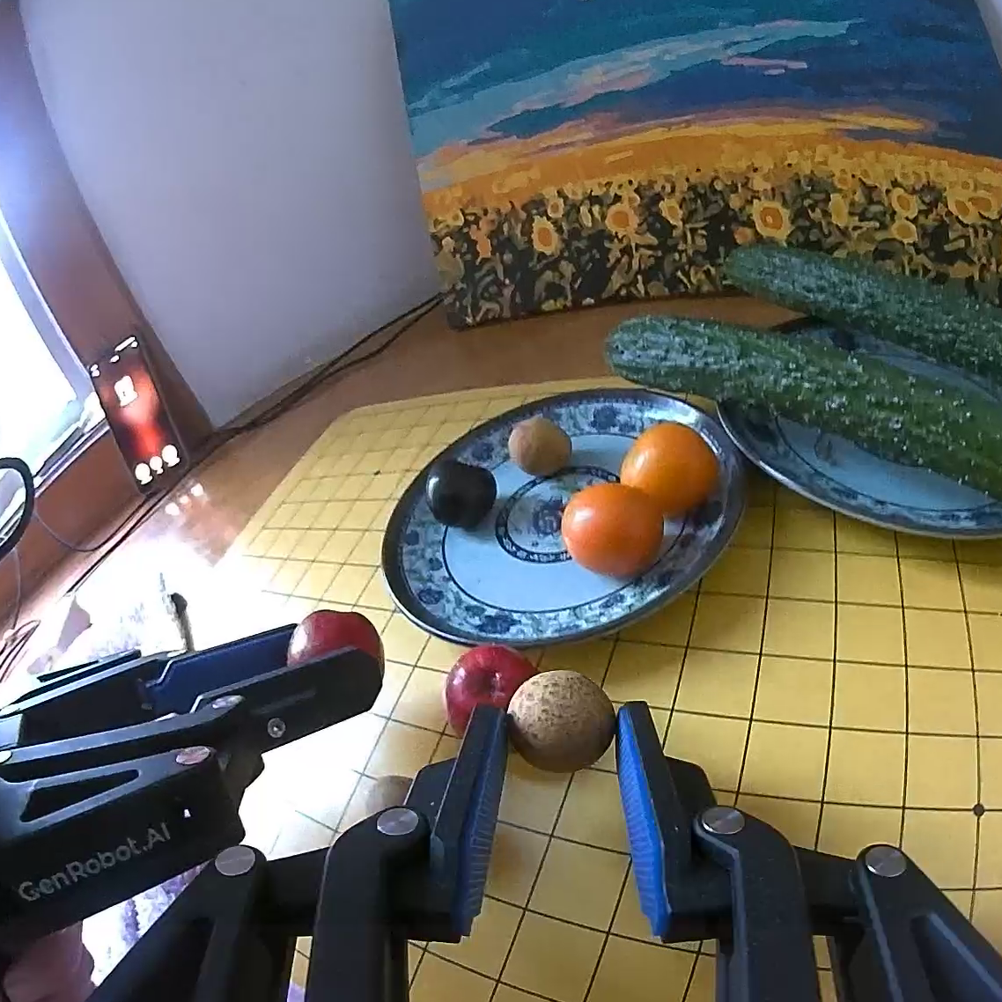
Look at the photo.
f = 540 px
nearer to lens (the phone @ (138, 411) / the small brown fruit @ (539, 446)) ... the small brown fruit
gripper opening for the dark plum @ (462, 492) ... 30 millimeters
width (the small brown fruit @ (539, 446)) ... 28 millimeters
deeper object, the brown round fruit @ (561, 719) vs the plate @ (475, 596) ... the plate
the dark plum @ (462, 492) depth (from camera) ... 213 millimeters
